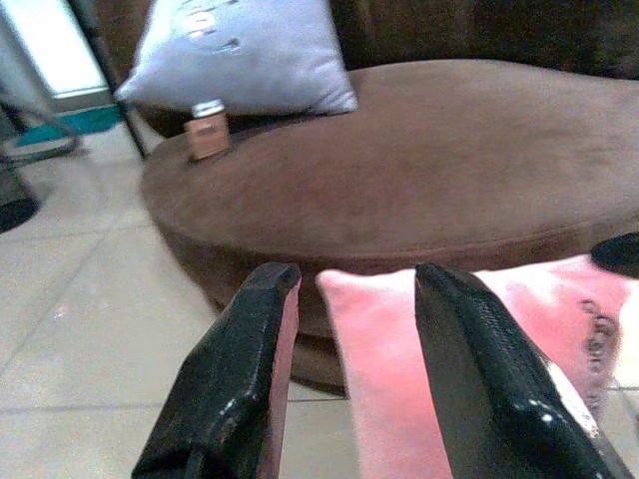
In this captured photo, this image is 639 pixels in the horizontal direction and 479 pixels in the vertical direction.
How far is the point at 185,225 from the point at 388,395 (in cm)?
29.7

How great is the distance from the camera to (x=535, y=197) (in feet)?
1.284

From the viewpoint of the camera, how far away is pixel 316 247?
414 mm

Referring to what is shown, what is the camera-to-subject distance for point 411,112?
1.635 feet

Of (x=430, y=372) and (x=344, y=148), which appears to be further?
(x=344, y=148)

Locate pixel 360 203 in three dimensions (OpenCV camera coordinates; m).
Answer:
(0.037, -0.037, 0.410)

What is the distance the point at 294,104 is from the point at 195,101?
11.9cm

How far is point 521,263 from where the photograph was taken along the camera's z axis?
1.307ft

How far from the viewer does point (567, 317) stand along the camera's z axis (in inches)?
13.16

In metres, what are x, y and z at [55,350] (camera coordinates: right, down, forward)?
(-0.560, 0.231, 0.840)

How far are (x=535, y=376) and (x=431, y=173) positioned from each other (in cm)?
37.3

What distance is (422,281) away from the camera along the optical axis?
9.8 centimetres

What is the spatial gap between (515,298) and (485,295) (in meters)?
0.300

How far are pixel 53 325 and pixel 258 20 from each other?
0.816 metres

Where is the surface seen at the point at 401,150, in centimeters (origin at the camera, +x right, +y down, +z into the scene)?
(8.4, -9.7, 43.9)

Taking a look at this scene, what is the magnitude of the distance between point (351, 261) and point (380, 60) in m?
0.523

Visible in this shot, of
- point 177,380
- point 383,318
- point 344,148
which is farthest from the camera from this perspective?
point 344,148

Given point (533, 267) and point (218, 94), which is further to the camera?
point (218, 94)

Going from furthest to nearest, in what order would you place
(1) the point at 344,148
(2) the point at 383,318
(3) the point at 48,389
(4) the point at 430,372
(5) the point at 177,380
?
(3) the point at 48,389
(1) the point at 344,148
(2) the point at 383,318
(4) the point at 430,372
(5) the point at 177,380

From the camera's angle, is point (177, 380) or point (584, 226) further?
point (584, 226)

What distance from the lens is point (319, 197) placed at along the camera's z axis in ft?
1.383

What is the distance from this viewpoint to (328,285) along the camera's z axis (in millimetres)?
384

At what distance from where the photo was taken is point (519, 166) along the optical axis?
16.09 inches
